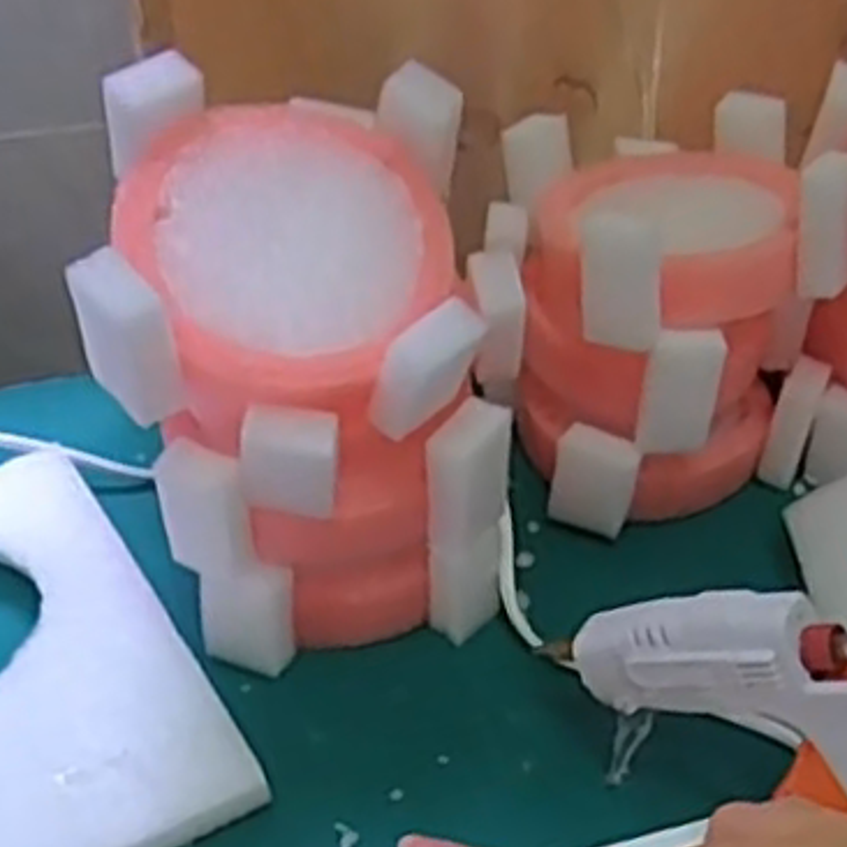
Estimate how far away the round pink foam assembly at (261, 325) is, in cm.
44.6
